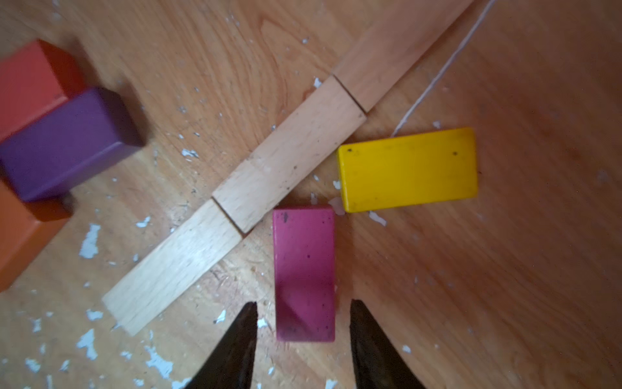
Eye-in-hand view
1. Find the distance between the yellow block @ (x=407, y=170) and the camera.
0.100 m or so.
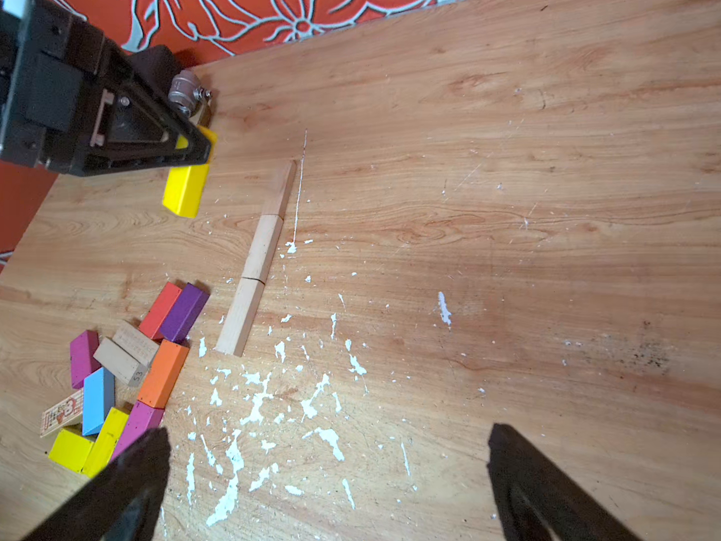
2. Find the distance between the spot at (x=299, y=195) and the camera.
0.405 m or so.
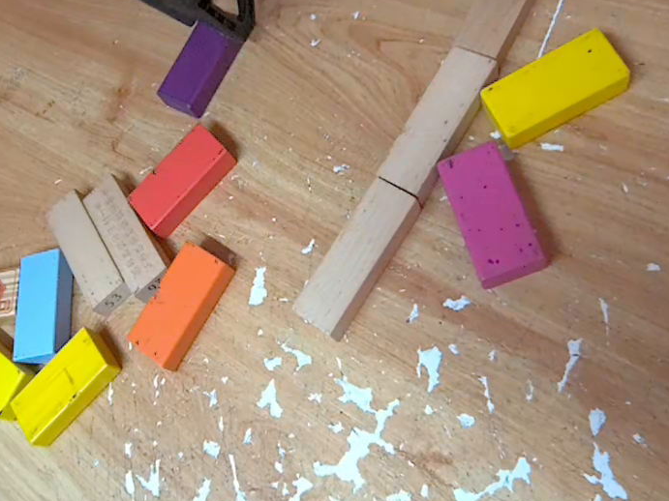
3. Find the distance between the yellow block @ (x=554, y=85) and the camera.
0.323 m or so.
